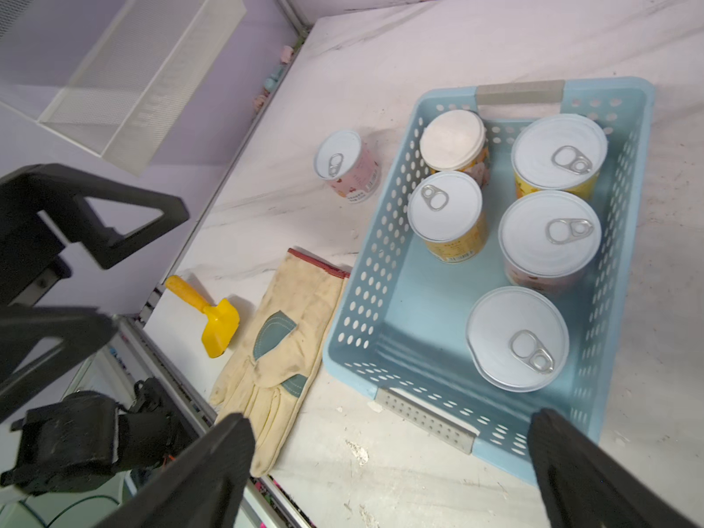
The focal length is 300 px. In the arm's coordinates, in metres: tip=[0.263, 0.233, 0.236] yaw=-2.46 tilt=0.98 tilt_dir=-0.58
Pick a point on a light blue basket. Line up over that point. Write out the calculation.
Light blue basket: at (397, 343)
Spot straight below the gripper: (477, 417)
Gap right in the image ≈ -0.086 m
Gap up in the image ≈ 0.067 m
Image right, in the arm's axes = (cos(yaw), sin(yaw)) = (cos(-2.46), sin(-2.46)) = (-0.777, -0.630)
Image up, in the arm's axes = (-sin(yaw), cos(yaw)) = (0.630, -0.777)
Move = gap right * image right + gap up * image up = -0.086 * (-0.777, -0.630) + 0.067 * (0.630, -0.777) = (0.109, 0.002) m
Target = tip + move = (0.263, 0.233) + (0.109, 0.002) = (0.372, 0.235) m
Distance to move = sqrt(0.109^2 + 0.002^2) = 0.109 m
Lined up already (within 0.02 m)? 0.109 >= 0.02, so no
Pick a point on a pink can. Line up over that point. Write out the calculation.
Pink can: at (344, 162)
Spot straight below the gripper: (477, 417)
Gap right in the image ≈ -0.131 m
Gap up in the image ≈ 0.275 m
Image right, in the arm's axes = (cos(yaw), sin(yaw)) = (cos(-2.46), sin(-2.46)) = (-0.777, -0.630)
Image up, in the arm's axes = (-sin(yaw), cos(yaw)) = (0.630, -0.777)
Move = gap right * image right + gap up * image up = -0.131 * (-0.777, -0.630) + 0.275 * (0.630, -0.777) = (0.275, -0.131) m
Target = tip + move = (0.263, 0.233) + (0.275, -0.131) = (0.538, 0.102) m
Distance to move = sqrt(0.275^2 + (-0.131)^2) = 0.305 m
Lined up already (within 0.02 m)? 0.305 >= 0.02, so no
